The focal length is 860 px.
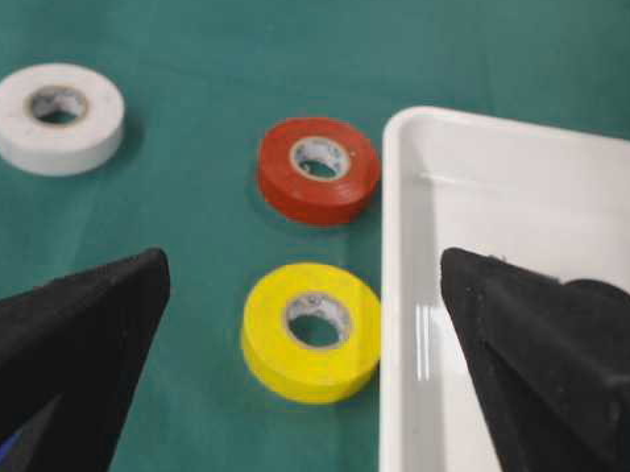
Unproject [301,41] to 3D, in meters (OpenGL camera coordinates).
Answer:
(-0.010, 0.135, -0.593)

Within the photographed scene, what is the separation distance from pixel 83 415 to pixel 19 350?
3.1 cm

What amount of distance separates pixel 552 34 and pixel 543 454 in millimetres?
586

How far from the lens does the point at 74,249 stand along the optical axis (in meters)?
0.45

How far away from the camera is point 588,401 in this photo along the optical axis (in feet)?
0.30

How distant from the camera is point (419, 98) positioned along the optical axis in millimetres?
577

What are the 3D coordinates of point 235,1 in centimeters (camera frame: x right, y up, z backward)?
(-5.7, 16.7, -60.9)

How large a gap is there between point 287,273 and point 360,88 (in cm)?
18.1

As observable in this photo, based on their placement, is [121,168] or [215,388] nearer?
[215,388]

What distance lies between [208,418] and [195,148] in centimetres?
17.7

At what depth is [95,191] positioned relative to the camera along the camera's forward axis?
18.72 inches

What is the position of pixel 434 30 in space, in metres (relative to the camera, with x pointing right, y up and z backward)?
(0.088, 0.151, -0.630)

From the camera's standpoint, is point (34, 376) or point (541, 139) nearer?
point (34, 376)

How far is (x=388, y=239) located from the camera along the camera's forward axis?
0.44m

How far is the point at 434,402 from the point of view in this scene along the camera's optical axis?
426 millimetres

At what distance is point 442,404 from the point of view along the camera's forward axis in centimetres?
42.7

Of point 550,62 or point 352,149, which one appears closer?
point 352,149

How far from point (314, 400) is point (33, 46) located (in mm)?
295

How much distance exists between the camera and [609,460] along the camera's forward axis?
8.8 centimetres

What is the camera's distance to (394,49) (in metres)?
0.61

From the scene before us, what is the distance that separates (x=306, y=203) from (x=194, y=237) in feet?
0.21

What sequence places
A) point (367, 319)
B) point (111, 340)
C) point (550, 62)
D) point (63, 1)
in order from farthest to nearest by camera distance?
point (550, 62) > point (63, 1) > point (367, 319) > point (111, 340)

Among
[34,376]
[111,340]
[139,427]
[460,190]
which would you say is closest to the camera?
[34,376]
